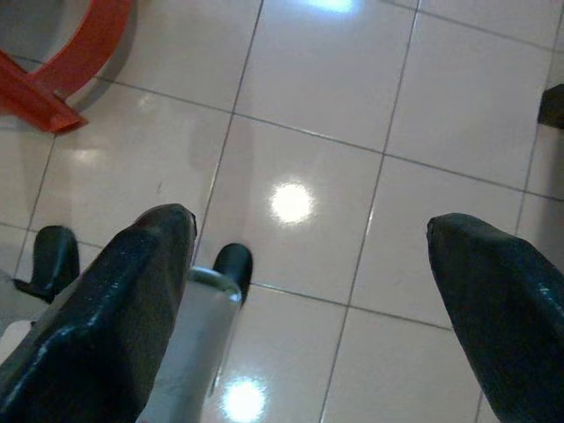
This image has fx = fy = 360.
**distance from camera to the surface at <306, 315>? A rough figure will do.**
Close to 650mm.

**Estimate the camera's range to the surface at <313, 34>. A rough figure will do.**
Estimated at 685mm.

**camera to the surface at <225, 203> distance pls
A rough figure will do.**
653mm.

**Which would the camera see as farther away: the surface at <58, 135> or the surface at <496, 374>?**
That's the surface at <58, 135>.

**If I'm looking through this camera, how far away is the surface at <175, 169>? A rough figure will do.**
659mm, roughly.

**Checking: how far is the surface at <525, 256> from my camera right now? A rough figure will do.**
About 67mm.

